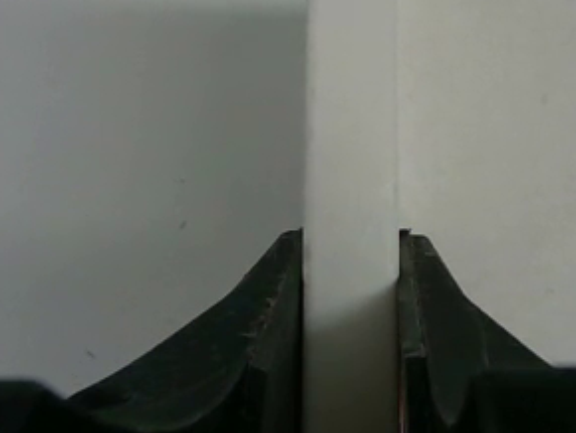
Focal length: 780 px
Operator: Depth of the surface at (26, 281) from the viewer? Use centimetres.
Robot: Approximately 39.9 centimeters
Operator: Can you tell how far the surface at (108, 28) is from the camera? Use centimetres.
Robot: Approximately 41.1 centimeters
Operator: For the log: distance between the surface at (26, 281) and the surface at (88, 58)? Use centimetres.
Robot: Approximately 11.5 centimeters
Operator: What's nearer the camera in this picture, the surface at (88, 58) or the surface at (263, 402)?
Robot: The surface at (263, 402)
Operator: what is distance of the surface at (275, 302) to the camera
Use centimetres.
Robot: Approximately 10.7 centimeters
